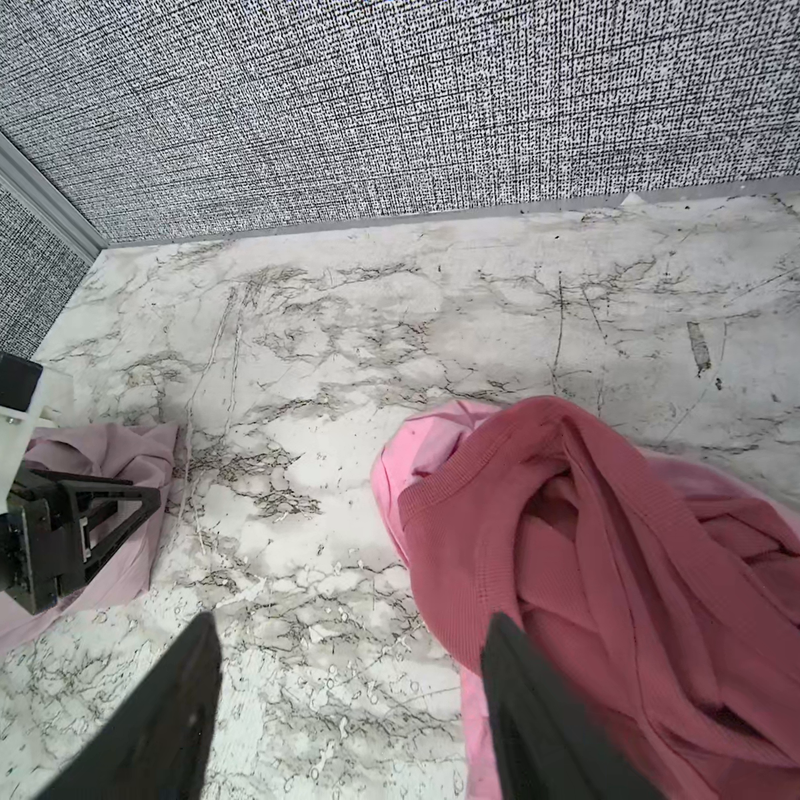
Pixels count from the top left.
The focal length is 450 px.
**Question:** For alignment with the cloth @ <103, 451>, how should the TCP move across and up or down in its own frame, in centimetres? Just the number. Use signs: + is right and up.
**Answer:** (-23.8, -16.1)

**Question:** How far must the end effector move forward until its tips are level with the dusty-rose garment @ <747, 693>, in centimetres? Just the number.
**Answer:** 3.3

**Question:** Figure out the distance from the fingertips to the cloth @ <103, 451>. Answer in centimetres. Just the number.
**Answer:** 41.5

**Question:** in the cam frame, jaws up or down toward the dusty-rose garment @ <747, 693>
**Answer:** down

